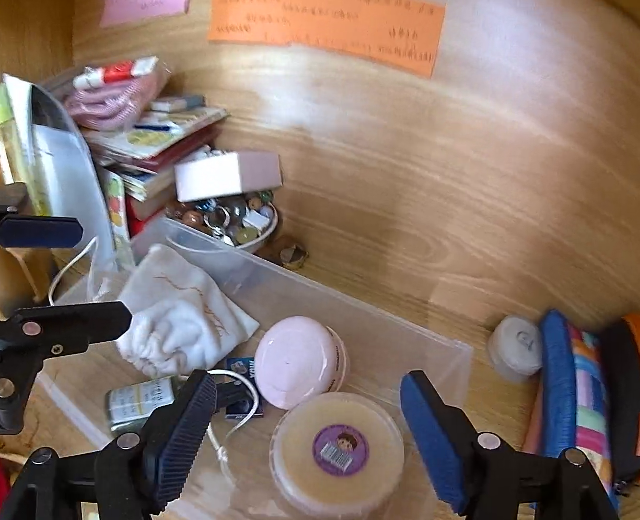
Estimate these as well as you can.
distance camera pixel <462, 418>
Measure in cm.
roughly 7.9 cm

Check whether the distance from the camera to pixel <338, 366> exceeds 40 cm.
nope

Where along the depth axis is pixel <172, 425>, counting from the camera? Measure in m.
roughly 0.072 m

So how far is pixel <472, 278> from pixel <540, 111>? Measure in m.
roughly 0.173 m

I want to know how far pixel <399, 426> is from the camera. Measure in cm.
roughly 21.3 cm

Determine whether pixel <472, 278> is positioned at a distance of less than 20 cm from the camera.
nope

